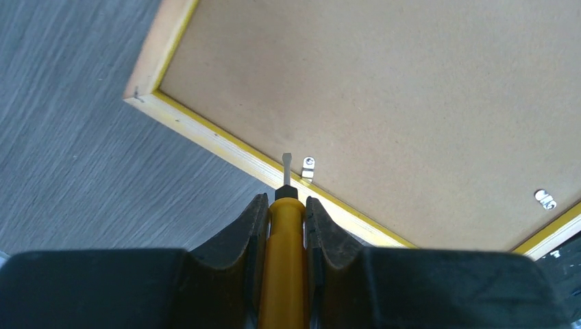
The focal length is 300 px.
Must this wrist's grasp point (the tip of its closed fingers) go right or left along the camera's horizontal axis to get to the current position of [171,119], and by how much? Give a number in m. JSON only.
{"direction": "left", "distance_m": 0.076}

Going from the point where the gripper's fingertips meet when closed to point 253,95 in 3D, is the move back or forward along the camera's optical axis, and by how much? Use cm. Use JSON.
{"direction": "forward", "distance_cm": 4.7}

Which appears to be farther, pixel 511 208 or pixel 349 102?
pixel 511 208

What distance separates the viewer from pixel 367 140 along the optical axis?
0.686ft

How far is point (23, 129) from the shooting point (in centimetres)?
21.9

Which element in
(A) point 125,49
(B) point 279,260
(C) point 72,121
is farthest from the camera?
(C) point 72,121

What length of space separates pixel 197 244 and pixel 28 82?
17.4 centimetres

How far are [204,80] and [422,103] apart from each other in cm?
14.4

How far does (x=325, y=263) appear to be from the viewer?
6.5 centimetres

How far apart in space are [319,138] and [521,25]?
0.451 ft

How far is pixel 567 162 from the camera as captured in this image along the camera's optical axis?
214 mm

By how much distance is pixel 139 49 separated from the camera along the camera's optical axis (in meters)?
0.192

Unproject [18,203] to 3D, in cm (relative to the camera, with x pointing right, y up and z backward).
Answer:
(-23.3, -3.2, -25.1)

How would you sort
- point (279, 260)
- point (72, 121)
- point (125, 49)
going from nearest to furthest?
point (279, 260) < point (125, 49) < point (72, 121)

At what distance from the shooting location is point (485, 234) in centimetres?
24.5

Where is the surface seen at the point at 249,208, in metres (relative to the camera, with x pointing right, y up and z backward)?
(-0.017, -0.017, -0.123)

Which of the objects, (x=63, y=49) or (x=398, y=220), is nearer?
(x=63, y=49)

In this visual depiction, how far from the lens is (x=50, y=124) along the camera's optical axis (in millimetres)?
217

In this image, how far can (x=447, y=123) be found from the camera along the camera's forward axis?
20.2 cm

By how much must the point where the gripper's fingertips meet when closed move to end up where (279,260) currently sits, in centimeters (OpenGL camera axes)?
(-0.1, -1.4, 4.8)

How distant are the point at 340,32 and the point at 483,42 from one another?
0.286 feet

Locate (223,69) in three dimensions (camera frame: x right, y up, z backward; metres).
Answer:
(-0.043, 0.062, -0.189)

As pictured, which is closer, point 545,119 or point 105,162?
point 545,119

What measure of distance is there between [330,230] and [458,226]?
19.5cm

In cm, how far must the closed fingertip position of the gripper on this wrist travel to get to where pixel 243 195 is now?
10.0

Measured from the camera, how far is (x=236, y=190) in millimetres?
241

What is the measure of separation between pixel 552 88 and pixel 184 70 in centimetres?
23.8
